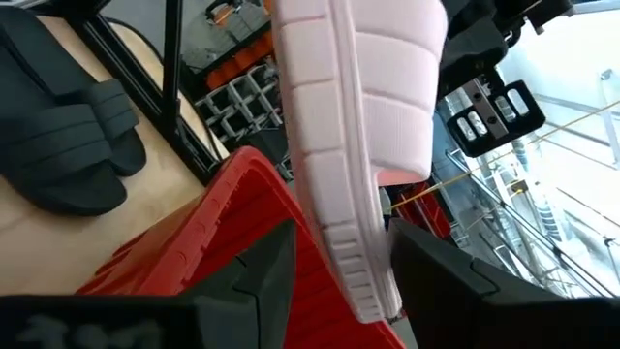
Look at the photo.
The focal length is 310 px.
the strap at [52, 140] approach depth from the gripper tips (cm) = 22
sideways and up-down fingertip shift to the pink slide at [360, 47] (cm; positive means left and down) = -1, -6
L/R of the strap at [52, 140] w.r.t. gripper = left
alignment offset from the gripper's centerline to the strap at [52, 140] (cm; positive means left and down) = 28, 2
